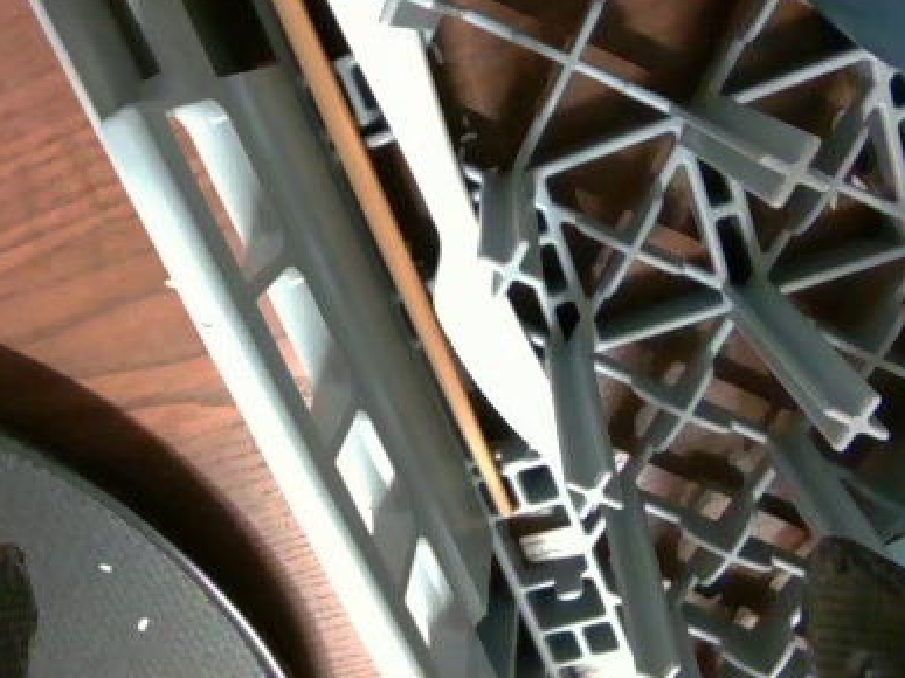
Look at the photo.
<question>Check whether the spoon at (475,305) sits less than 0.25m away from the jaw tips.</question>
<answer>Yep.</answer>
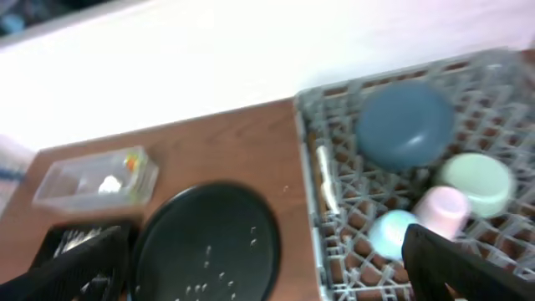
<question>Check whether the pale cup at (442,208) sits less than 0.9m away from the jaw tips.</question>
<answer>Yep.</answer>
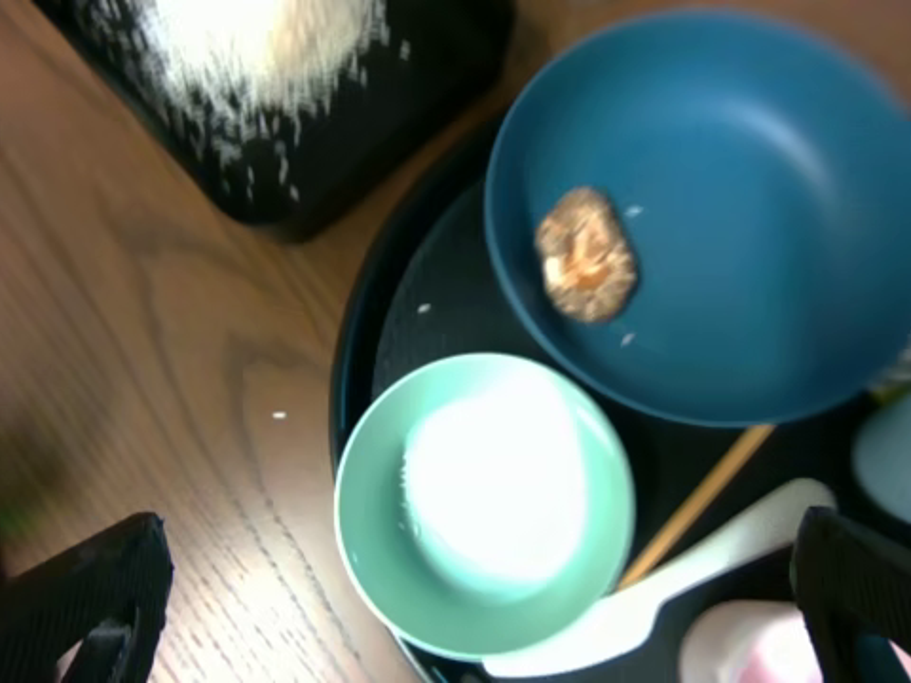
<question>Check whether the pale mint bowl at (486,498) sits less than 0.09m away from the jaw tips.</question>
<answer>Nope.</answer>
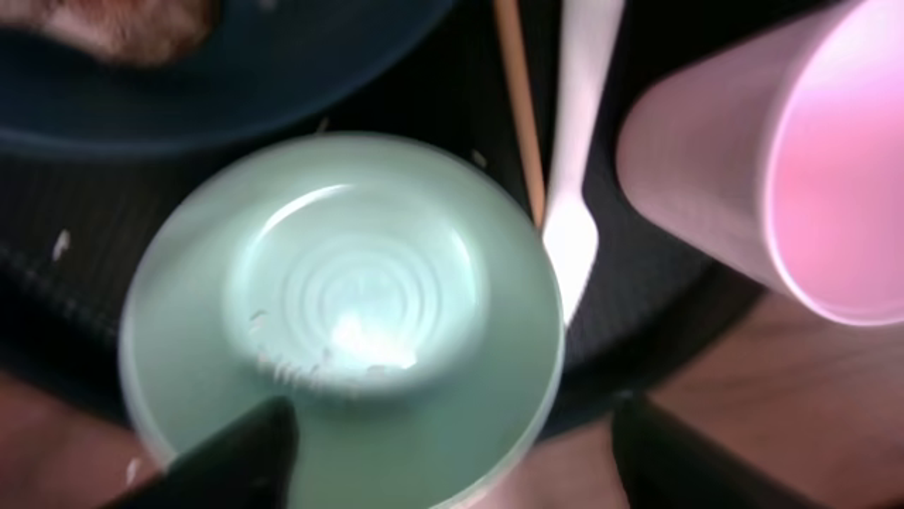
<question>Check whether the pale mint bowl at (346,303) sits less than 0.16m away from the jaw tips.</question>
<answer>Yep.</answer>
